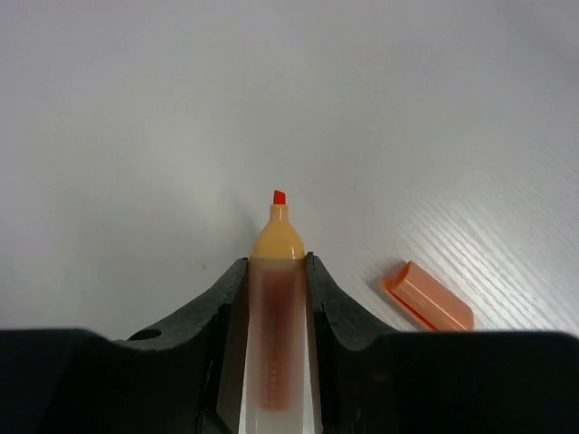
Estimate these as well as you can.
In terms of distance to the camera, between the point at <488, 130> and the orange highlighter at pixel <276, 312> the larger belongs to the point at <488, 130>.
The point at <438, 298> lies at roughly 16.5 cm from the camera.
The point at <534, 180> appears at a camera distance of 18.2 cm.
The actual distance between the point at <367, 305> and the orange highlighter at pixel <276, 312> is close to 6.1 cm.
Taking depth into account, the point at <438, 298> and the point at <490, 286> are 3.4 cm apart.
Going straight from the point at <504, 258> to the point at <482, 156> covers 5.3 cm.
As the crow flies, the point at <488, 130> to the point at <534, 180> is 3.4 cm.
